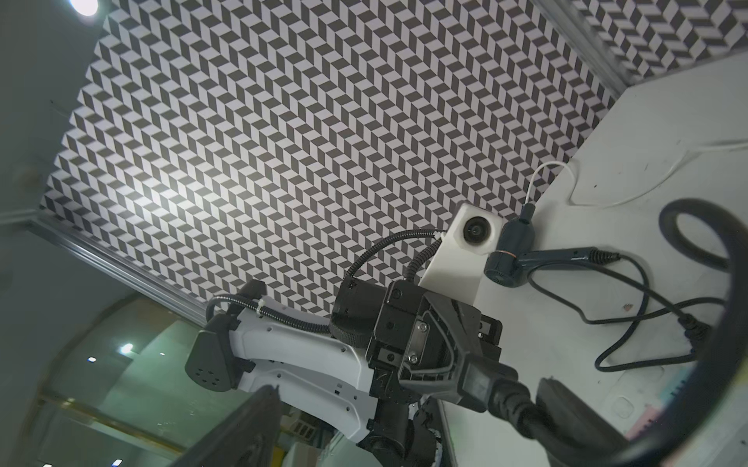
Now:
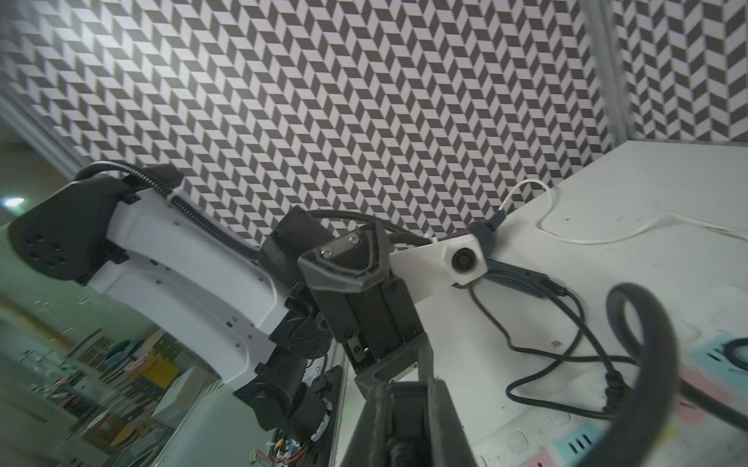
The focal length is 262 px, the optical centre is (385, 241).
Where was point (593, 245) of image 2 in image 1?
[630, 201]
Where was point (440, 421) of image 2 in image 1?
on the gripper
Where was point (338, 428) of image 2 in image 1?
[453, 451]
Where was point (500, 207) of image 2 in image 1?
[525, 194]
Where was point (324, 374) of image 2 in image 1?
[421, 407]
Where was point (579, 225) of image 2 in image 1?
[609, 187]
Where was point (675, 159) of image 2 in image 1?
[680, 91]
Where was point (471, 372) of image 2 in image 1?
[556, 359]
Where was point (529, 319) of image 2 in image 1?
[593, 292]
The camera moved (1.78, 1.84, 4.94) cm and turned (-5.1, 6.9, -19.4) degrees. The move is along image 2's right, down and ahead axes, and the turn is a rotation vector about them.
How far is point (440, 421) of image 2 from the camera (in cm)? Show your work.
In image 1: it moves with the camera, so can't triangulate
Estimated depth ≈ 6.6 cm
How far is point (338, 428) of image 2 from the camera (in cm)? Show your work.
In image 1: (453, 451)
Lens distortion: small, but non-square pixels can throw off triangulation
Estimated depth ≈ 37.0 cm
